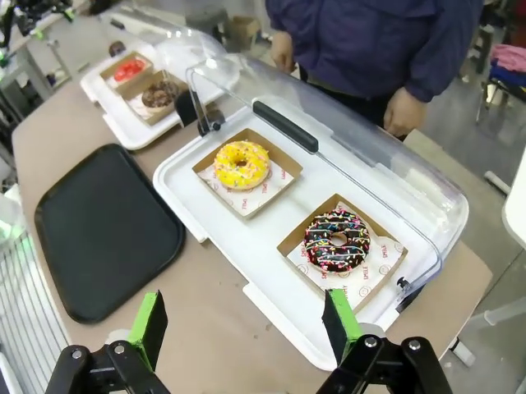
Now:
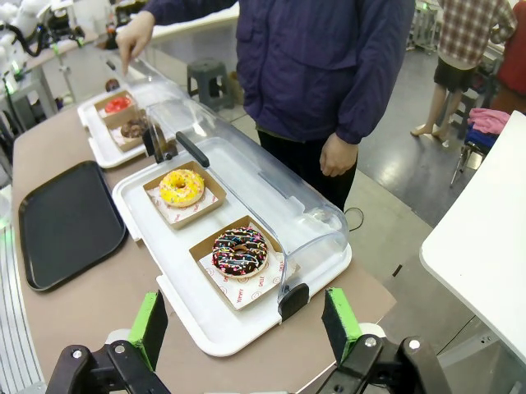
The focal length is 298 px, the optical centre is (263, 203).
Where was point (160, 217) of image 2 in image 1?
[223, 206]
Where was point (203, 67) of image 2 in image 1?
[204, 16]
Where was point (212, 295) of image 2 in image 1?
[313, 298]
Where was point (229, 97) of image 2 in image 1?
[234, 43]
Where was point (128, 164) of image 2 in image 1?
[161, 141]
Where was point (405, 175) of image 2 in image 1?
[431, 112]
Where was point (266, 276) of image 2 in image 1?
[369, 265]
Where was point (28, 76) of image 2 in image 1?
[13, 59]
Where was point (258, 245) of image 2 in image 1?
[361, 231]
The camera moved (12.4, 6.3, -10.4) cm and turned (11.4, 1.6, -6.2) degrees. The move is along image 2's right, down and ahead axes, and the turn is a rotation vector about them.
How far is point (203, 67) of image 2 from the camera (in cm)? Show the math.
Match in image 1: (204, 16)
Lens distortion: too large to triangulate
Depth by eye: about 232.6 cm
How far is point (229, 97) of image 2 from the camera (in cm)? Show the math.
Match in image 1: (234, 43)
Lens distortion: too large to triangulate
Depth by eye: about 261.6 cm
